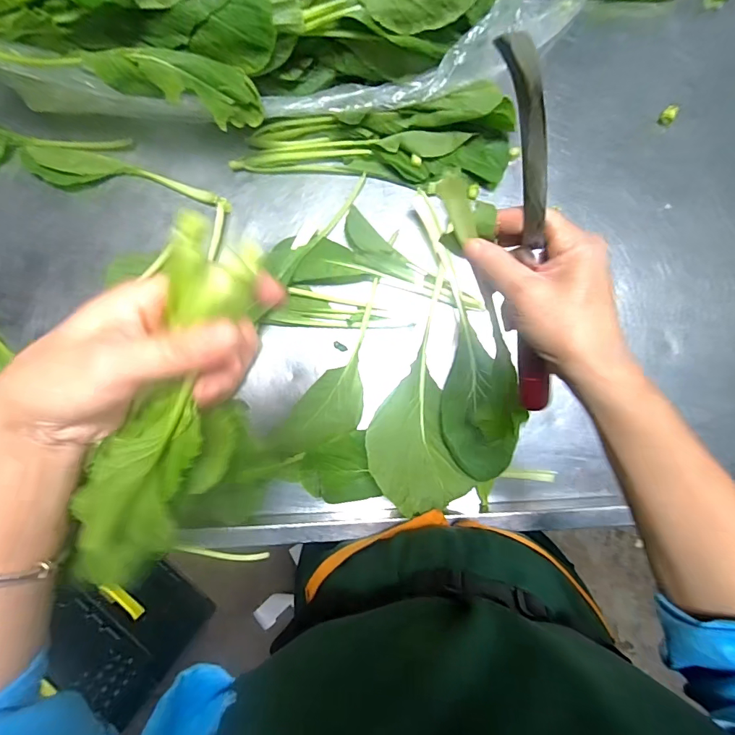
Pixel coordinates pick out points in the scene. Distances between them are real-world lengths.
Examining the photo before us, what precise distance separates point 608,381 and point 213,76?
447 mm

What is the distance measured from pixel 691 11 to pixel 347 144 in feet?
1.53

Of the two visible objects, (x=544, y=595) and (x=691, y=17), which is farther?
(x=691, y=17)

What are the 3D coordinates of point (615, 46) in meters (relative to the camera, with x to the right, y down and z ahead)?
(0.305, -0.395, 0.518)

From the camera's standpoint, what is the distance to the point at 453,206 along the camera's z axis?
0.26 m

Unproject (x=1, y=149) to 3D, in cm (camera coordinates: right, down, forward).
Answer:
(-45.2, -26.9, 51.9)

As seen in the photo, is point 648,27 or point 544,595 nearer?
point 544,595

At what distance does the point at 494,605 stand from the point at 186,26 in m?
0.56

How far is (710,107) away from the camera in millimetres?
509

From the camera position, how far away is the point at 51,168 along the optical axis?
521 mm

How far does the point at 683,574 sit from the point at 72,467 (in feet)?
1.13

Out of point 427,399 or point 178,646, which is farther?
point 178,646

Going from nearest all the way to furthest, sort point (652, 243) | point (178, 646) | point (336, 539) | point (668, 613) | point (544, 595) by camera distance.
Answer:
point (668, 613)
point (544, 595)
point (336, 539)
point (652, 243)
point (178, 646)

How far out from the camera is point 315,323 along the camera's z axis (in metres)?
0.49

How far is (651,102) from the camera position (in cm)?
50.9

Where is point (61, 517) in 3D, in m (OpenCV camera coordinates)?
(-0.158, 0.077, 0.217)

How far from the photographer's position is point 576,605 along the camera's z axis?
1.183 ft

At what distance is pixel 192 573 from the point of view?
1.26m

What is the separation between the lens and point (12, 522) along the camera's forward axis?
205mm

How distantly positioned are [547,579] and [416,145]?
1.556ft

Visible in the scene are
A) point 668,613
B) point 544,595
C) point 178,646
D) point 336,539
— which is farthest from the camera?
point 178,646

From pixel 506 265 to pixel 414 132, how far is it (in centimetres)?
31.2

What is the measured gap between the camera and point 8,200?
0.52m
